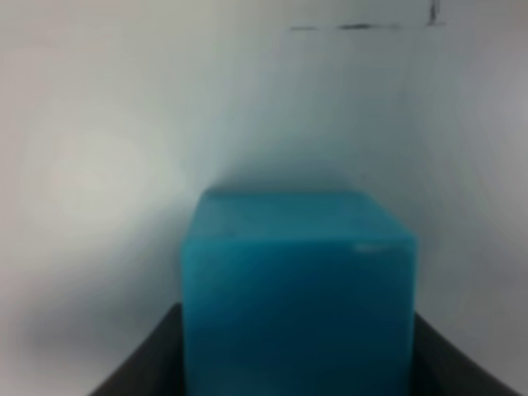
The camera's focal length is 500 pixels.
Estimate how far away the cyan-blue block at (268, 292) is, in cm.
9.3
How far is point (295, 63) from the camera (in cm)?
11.4
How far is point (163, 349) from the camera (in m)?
0.097
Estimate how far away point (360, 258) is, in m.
0.092
